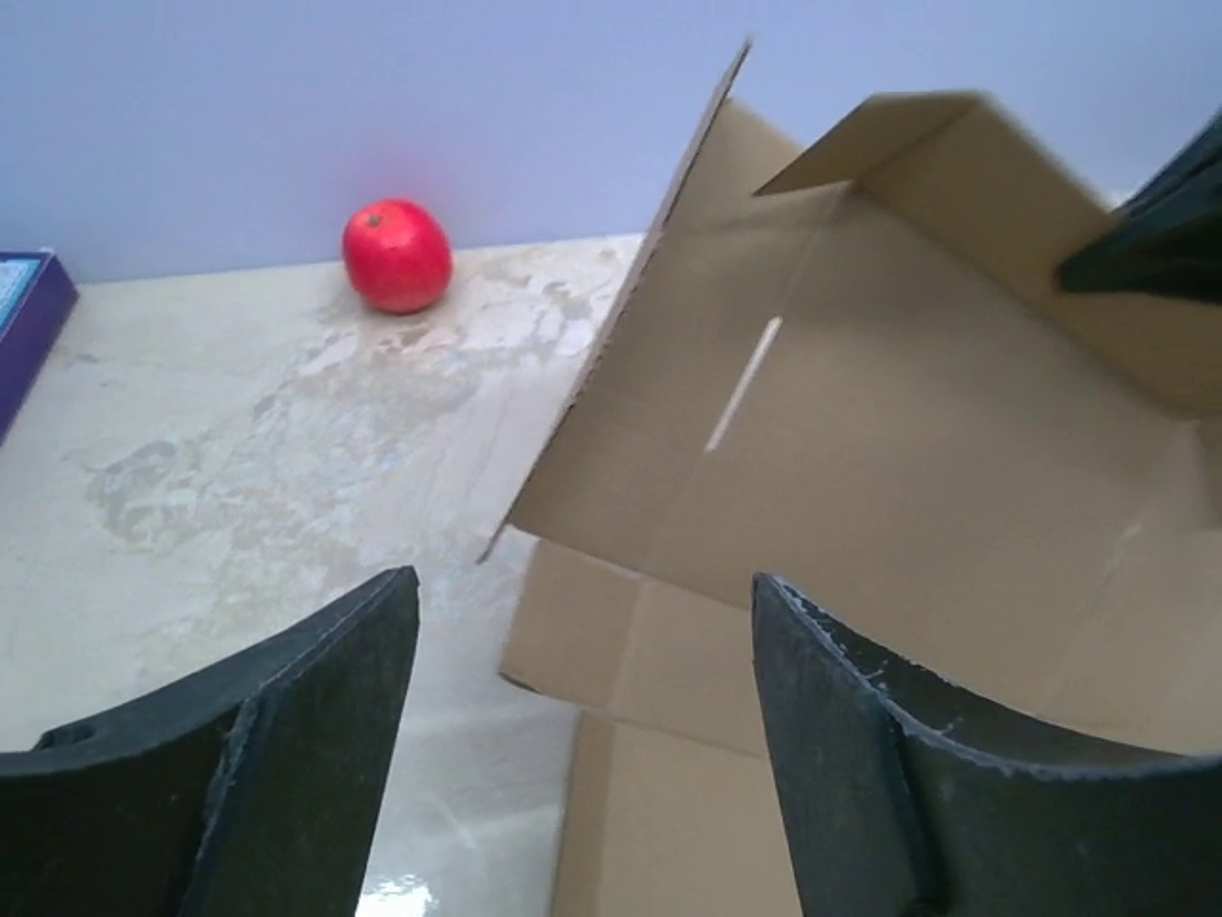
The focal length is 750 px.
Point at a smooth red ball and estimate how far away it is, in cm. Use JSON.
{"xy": [396, 249], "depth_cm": 51.5}
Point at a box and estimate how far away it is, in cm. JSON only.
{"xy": [35, 287], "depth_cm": 49.3}
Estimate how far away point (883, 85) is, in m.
0.598
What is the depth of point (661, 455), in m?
0.301
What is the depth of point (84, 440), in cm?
46.8
